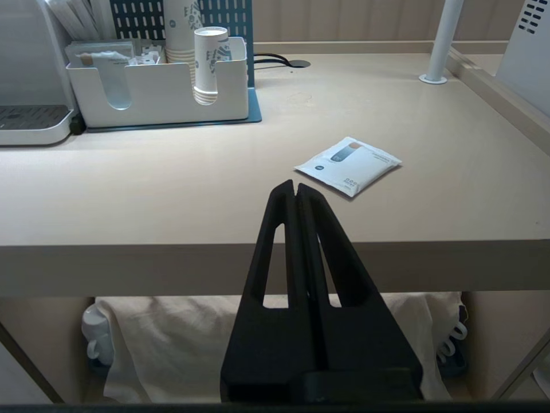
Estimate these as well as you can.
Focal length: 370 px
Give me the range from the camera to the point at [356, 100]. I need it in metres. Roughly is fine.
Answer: 0.72 metres from the camera.
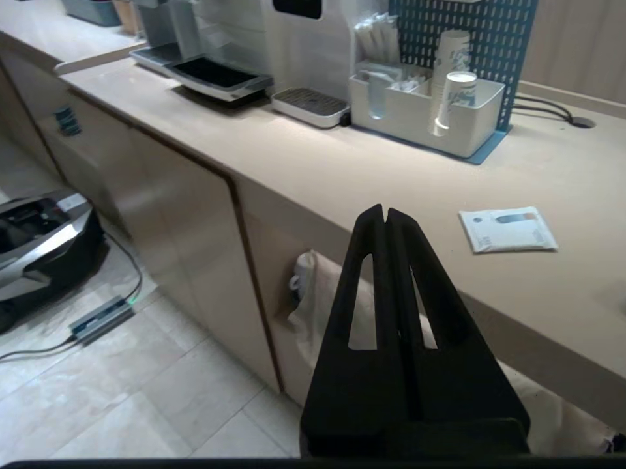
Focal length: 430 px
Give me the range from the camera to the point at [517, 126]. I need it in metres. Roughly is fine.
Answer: 0.89 metres from the camera.
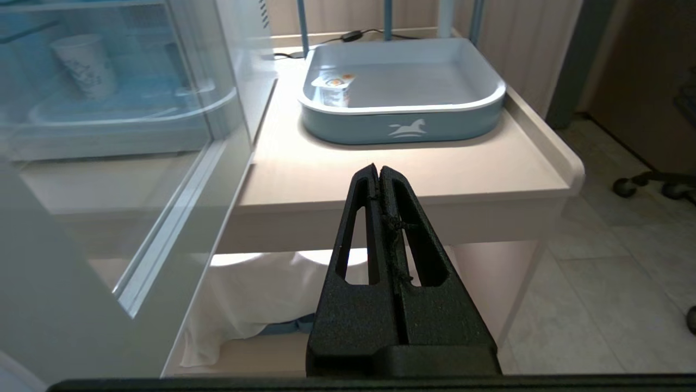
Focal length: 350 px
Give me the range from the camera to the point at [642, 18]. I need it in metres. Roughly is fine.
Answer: 1.83 metres from the camera.
